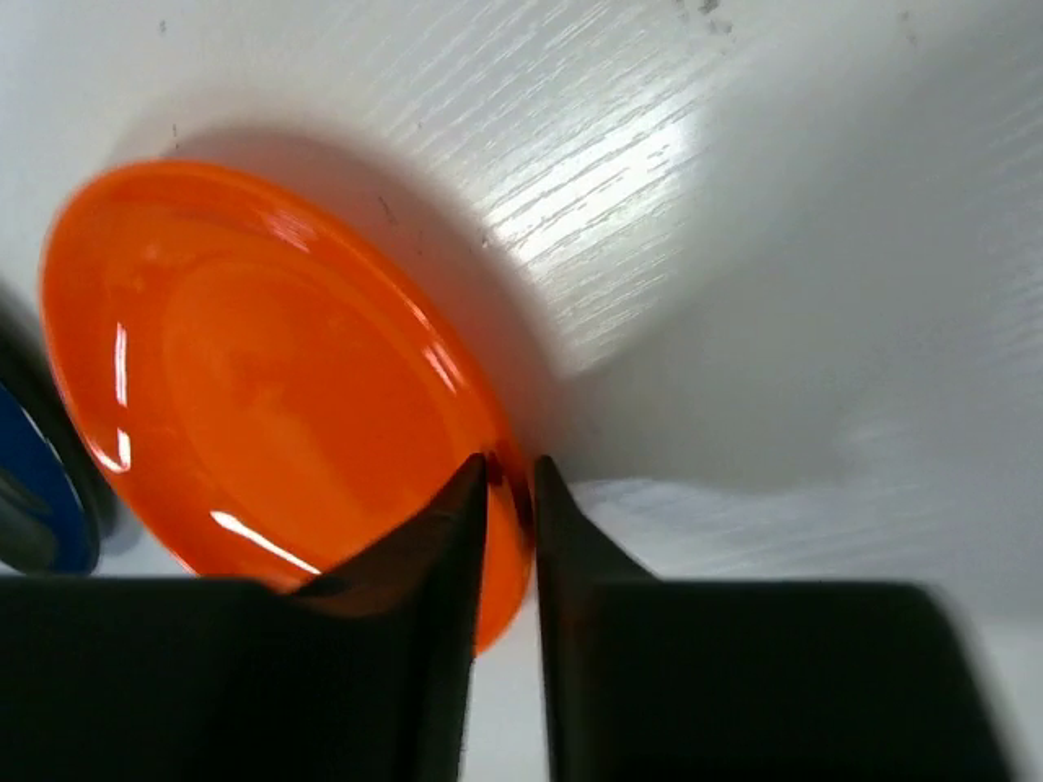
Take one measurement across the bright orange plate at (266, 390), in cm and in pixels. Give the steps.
Real size ≈ 15.1 cm
Edges: (74, 199), (503, 628)
Size in the image = √((503 − 74)² + (628 − 199)²) = 607 px
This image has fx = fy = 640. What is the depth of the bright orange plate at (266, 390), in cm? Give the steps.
Distance from the camera = focal length × real size ÷ size in the image = 640 × 15.1 ÷ 607 = 15.9 cm
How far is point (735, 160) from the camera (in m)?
0.102
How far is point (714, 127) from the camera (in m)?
0.101
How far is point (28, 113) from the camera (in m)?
0.166
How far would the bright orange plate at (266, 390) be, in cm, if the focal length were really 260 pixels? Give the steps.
Distance from the camera = focal length × real size ÷ size in the image = 260 × 15.1 ÷ 607 = 6.5 cm
